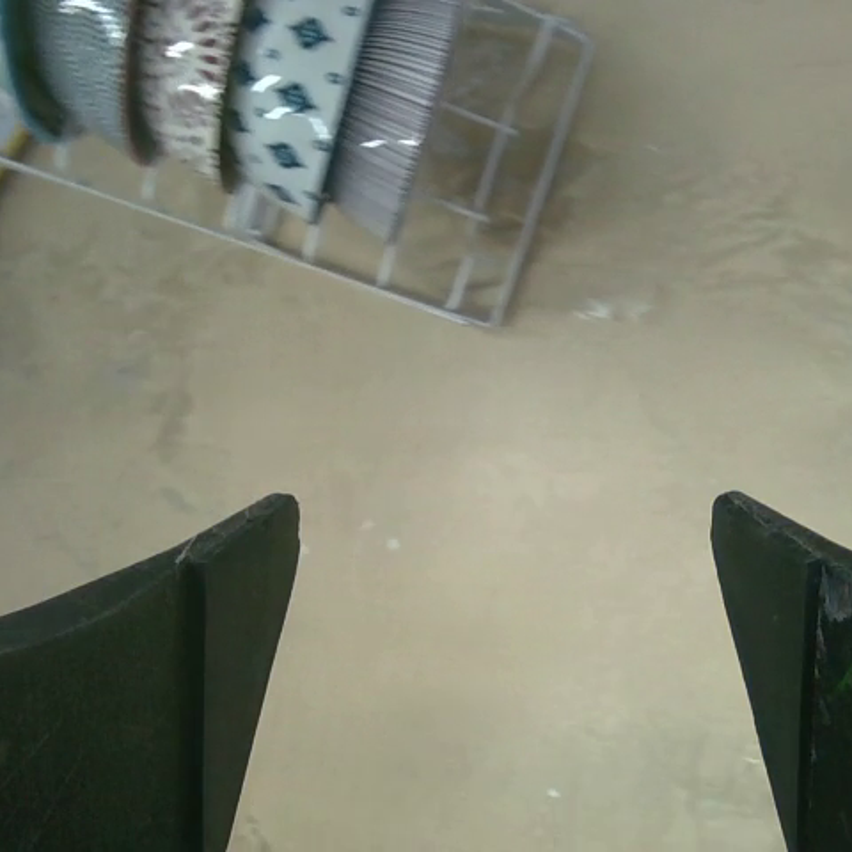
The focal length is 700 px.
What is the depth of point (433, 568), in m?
0.407
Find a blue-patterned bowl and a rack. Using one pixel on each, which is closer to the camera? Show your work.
Blue-patterned bowl: at (297, 48), depth ≈ 25.0 cm
Rack: at (455, 261), depth ≈ 40.0 cm
Compare the depths: 25.0 < 40.0
Closer to the camera: blue-patterned bowl
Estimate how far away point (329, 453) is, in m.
0.442
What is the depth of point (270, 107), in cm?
25.8
